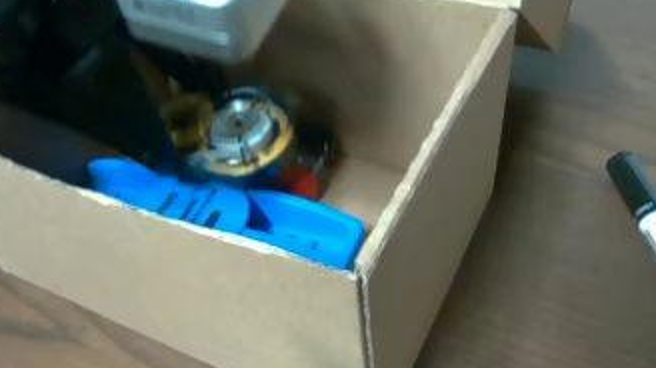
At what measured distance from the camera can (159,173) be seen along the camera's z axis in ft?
0.92

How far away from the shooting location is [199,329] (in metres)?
0.23

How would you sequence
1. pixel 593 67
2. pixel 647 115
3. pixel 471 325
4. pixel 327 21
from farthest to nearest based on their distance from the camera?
pixel 593 67 → pixel 647 115 → pixel 327 21 → pixel 471 325

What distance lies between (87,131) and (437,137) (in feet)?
0.43

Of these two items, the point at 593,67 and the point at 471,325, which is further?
the point at 593,67

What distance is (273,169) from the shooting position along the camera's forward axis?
0.29 m

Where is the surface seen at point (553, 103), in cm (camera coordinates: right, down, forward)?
(12.1, -4.4, 34.9)

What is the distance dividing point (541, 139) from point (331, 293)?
8.06 inches

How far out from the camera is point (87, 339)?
0.880 ft

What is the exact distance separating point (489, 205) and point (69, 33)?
0.19 m

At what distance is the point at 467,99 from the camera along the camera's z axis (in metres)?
0.20

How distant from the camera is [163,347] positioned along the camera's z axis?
263mm

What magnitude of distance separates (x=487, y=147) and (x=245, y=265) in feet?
0.40

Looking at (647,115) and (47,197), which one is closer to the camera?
(47,197)

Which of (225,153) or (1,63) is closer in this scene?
(1,63)

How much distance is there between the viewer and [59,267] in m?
0.25

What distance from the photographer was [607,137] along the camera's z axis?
1.071 ft

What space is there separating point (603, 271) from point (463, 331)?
67mm

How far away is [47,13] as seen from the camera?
0.19 meters

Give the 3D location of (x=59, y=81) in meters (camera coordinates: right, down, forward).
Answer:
(-0.086, -0.033, 0.208)

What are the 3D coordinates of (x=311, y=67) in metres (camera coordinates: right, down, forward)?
(-0.008, -0.054, 0.300)

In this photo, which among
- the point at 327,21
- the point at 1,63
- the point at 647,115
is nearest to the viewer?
the point at 1,63

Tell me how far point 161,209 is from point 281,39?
0.09 metres
